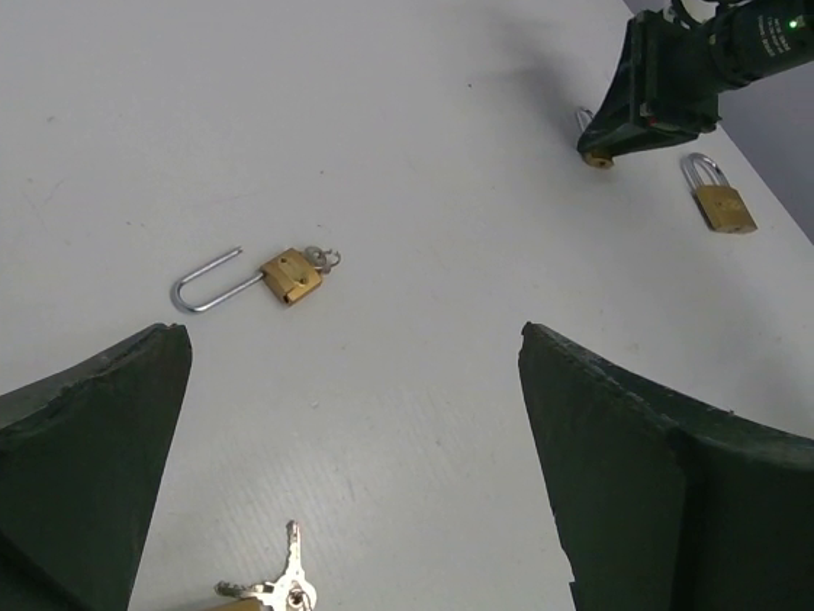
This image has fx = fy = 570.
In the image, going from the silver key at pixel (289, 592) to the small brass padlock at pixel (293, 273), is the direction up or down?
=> up
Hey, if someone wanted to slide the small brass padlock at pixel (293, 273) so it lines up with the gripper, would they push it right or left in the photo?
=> right
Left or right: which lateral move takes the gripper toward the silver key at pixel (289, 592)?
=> left
